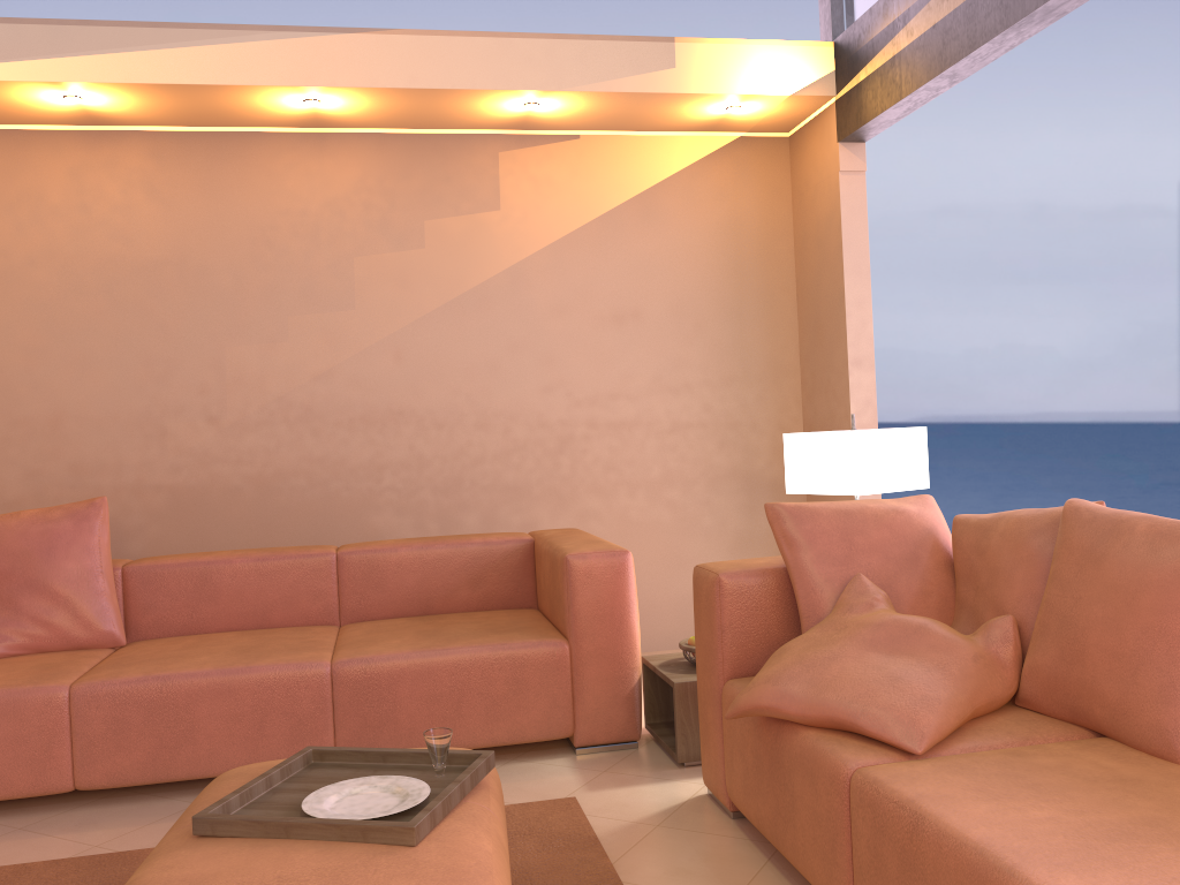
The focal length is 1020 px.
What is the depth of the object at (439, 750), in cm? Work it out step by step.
Edges: (437, 727), (437, 772)
Real size ≈ 9.1 cm
Size in pixels = 772 − 727 = 45 px
Distance = focal length × real size ÷ size in pixels = 1020 × 9.1 ÷ 45 = 206.3 cm
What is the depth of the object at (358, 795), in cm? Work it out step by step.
Edges: (301, 803), (430, 791)
Real size ≈ 24.6 cm
Size in pixels = √((430 − 301)² + (803 − 791)²) = 130 px
Distance = focal length × real size ÷ size in pixels = 1020 × 24.6 ÷ 130 = 193.0 cm
